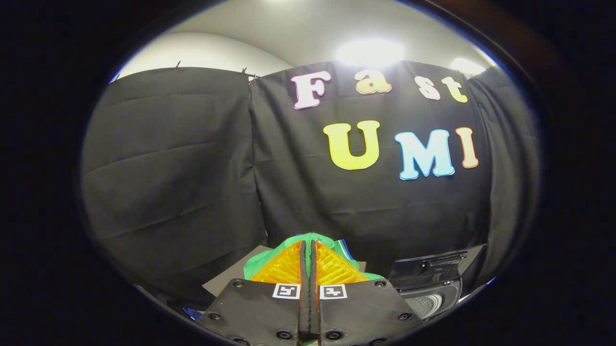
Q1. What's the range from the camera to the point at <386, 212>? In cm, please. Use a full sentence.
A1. In camera coordinates, the point at <386, 212> has a depth of 84.7 cm.

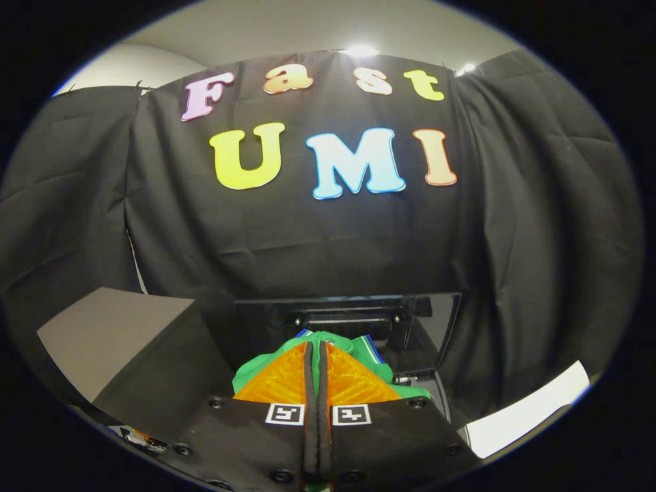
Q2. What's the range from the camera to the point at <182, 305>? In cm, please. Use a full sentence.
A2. In camera coordinates, the point at <182, 305> has a depth of 32.0 cm.

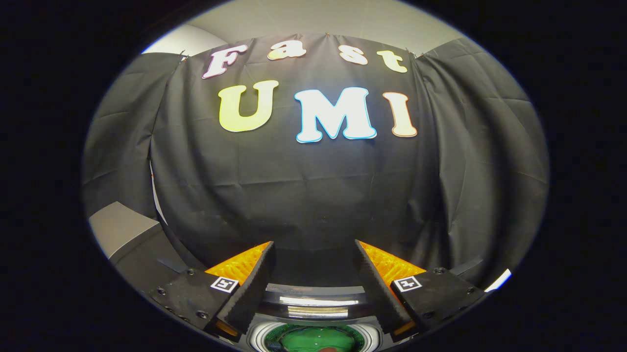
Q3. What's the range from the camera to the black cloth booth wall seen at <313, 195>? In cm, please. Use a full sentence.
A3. In camera coordinates, the black cloth booth wall seen at <313, 195> has a depth of 70.2 cm.

